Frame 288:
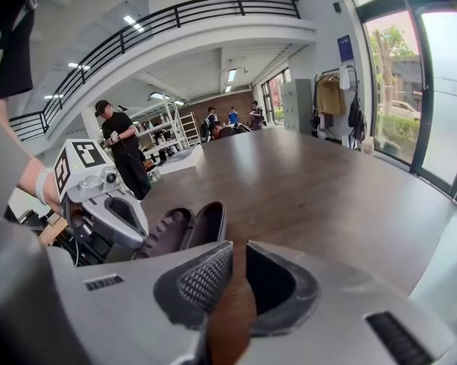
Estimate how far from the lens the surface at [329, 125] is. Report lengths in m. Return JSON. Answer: {"estimate_m": 2.01}
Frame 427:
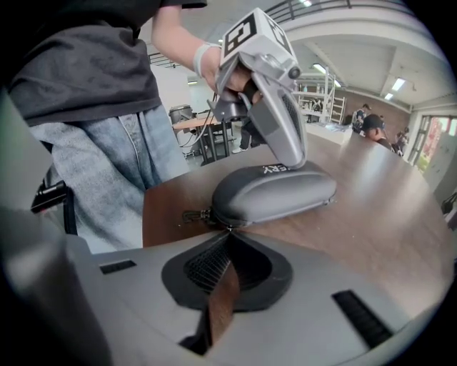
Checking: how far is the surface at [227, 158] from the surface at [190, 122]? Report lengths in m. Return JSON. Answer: {"estimate_m": 1.45}
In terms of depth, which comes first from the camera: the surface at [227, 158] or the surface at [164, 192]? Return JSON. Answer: {"estimate": "surface at [164, 192]"}
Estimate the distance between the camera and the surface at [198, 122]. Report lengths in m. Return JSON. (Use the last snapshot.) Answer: {"estimate_m": 1.20}
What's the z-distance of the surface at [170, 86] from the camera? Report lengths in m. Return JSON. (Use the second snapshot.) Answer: {"estimate_m": 2.45}
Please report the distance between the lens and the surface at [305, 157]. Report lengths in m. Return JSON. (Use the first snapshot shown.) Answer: {"estimate_m": 0.39}
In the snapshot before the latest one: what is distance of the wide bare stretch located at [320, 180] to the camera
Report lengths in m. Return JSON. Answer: {"estimate_m": 0.26}
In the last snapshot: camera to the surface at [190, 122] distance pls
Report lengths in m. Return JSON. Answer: {"estimate_m": 1.38}
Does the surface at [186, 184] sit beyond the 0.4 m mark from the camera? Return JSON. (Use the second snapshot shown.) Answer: {"estimate": false}
